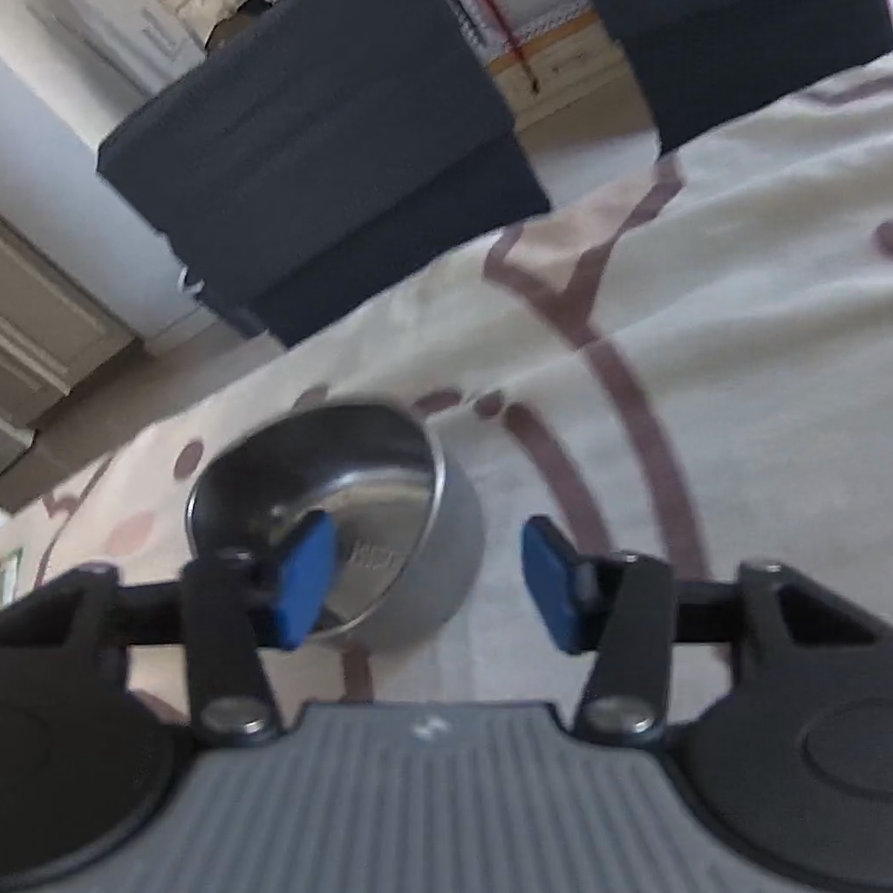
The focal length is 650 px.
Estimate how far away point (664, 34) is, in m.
0.59
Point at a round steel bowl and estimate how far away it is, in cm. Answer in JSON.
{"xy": [357, 461], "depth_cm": 20.8}
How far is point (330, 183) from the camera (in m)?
0.61
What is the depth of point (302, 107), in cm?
55.0
